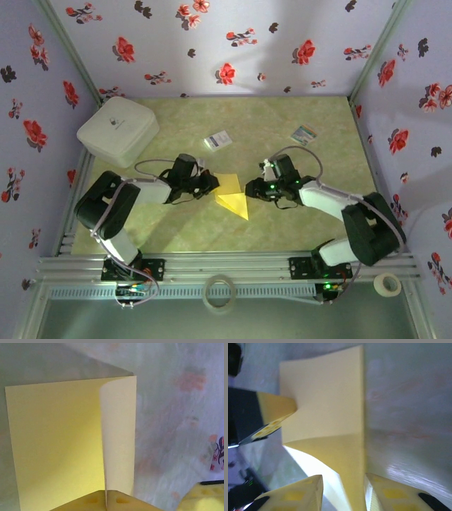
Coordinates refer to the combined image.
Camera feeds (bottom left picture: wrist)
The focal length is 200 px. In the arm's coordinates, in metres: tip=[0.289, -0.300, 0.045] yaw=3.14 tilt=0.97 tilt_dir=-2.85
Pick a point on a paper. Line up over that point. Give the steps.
Paper: at (58, 446)
Spot straight below the gripper: (62, 469)
Error right in the image ≈ -0.002 m
Error up in the image ≈ 0.015 m
Image right, in the arm's axes = (cos(yaw), sin(yaw)) = (cos(3.14), sin(3.14)) = (-1.000, 0.002)
Image up, in the arm's axes = (-sin(yaw), cos(yaw)) = (-0.002, -1.000)
Move = error right · image right + error up · image up = -0.002 · (-1.000, 0.002) + 0.015 · (-0.002, -1.000) = (0.002, -0.015) m
Goal = tip + move = (0.289, -0.300) + (0.002, -0.015) = (0.291, -0.315) m
Distance to move = √(0.002² + (-0.015)²) = 0.015 m
Lined up to begin with (within 0.02 m)? 0.015 < 0.02, so yes
